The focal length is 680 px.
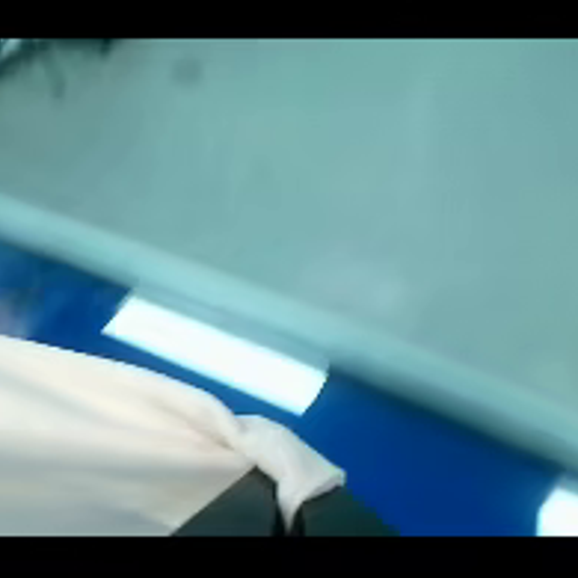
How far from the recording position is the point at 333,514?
0.12 meters

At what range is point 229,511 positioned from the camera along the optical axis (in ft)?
0.40

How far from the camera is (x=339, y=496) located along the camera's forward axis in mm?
134

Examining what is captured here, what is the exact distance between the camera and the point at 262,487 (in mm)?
137
